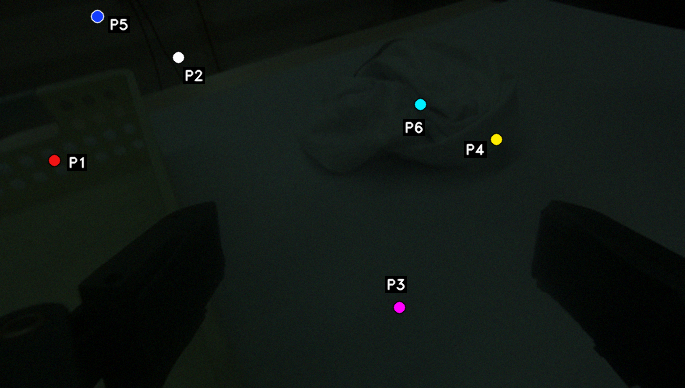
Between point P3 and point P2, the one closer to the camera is point P3.
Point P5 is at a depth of 1135 mm.
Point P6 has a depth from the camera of 271 mm.
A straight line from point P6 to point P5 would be 1322 mm long.
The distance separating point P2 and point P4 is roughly 1407 mm.
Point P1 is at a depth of 275 mm.
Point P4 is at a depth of 267 mm.
